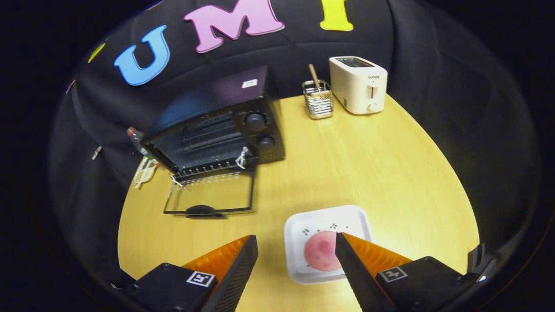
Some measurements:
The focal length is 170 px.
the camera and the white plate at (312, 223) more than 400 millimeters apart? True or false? False
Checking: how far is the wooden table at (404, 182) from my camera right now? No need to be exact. Around 11 inches
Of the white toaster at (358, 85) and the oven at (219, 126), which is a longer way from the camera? The oven
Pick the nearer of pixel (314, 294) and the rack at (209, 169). Pixel (314, 294)
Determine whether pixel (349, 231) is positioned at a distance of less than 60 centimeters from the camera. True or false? True
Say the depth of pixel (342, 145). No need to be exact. Around 16 inches
